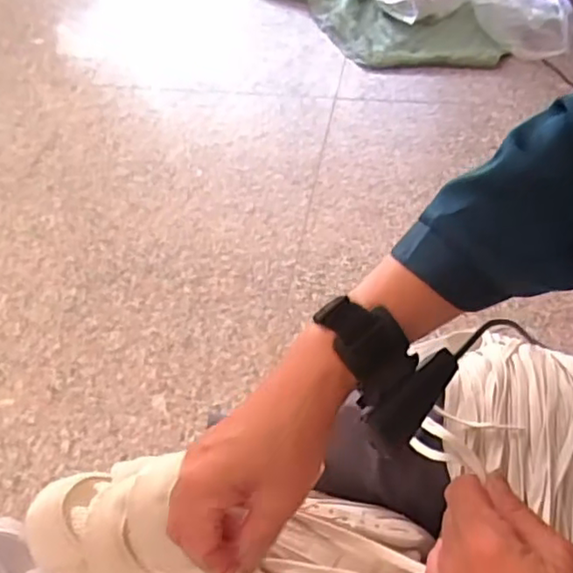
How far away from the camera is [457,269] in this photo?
0.338m

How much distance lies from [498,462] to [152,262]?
2.954 feet

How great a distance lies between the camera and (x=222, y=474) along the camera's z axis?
337mm

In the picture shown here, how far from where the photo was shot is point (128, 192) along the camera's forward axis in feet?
4.458

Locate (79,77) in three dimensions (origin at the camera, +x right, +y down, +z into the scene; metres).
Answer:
(-0.497, -0.514, 1.669)

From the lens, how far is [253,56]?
166.2 centimetres

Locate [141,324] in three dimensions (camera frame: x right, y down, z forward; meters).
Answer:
(-0.240, 0.064, 1.129)

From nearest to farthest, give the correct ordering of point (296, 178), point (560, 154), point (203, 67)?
point (560, 154), point (296, 178), point (203, 67)

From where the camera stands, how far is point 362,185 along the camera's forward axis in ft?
4.196

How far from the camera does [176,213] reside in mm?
1293

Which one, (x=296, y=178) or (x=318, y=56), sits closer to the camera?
(x=296, y=178)

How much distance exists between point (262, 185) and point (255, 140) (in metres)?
0.154

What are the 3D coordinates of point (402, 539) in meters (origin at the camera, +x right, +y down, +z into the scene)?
(0.077, 0.168, 0.410)

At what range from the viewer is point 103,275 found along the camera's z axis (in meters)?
1.215

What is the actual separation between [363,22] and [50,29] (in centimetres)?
85.8

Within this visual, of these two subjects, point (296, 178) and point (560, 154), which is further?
point (296, 178)

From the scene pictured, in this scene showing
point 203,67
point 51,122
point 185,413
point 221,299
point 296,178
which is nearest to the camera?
point 185,413

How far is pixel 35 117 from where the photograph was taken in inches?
61.99

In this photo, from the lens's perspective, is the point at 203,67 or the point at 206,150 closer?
the point at 206,150

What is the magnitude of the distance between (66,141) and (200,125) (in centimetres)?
29.2

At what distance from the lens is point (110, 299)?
1.175 meters

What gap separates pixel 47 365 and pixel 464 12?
1295 mm

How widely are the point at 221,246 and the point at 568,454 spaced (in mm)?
893
